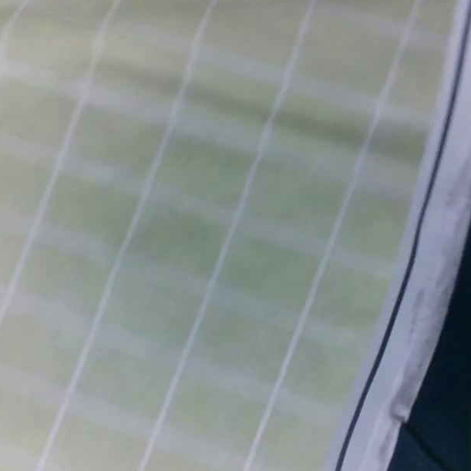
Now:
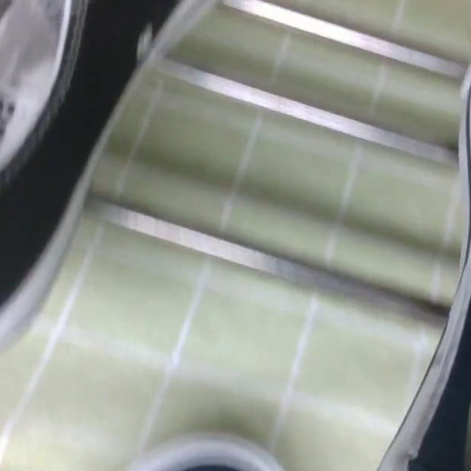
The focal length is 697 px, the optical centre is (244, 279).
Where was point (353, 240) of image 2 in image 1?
out of view
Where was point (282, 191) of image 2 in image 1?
out of view
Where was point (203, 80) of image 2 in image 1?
out of view
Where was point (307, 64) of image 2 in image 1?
out of view
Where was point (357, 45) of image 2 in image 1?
out of view
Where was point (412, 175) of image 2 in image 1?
out of view
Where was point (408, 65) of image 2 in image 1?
out of view
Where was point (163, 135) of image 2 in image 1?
out of view
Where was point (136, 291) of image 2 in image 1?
out of view
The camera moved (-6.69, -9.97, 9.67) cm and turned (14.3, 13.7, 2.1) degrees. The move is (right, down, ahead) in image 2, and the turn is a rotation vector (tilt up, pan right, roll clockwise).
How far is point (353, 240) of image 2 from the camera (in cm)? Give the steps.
Same point in image 1: out of view, so can't triangulate
Depth by eye ≈ 30.3 cm
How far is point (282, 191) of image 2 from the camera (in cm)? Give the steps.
Same point in image 1: out of view, so can't triangulate
Depth by eye ≈ 31.0 cm
